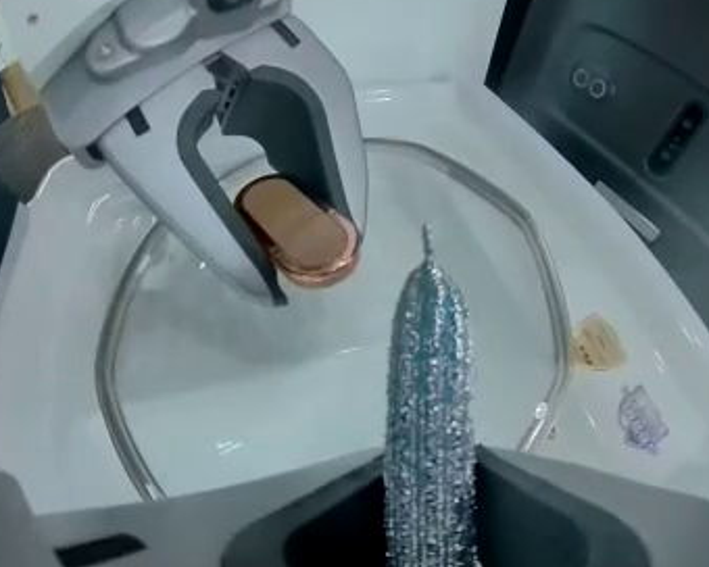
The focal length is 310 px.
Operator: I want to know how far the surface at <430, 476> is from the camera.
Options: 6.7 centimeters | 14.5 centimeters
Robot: 6.7 centimeters
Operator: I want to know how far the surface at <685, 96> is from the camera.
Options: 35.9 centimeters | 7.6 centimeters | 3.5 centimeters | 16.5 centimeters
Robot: 16.5 centimeters
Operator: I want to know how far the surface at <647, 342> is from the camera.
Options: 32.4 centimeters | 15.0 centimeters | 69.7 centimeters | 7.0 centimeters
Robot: 15.0 centimeters
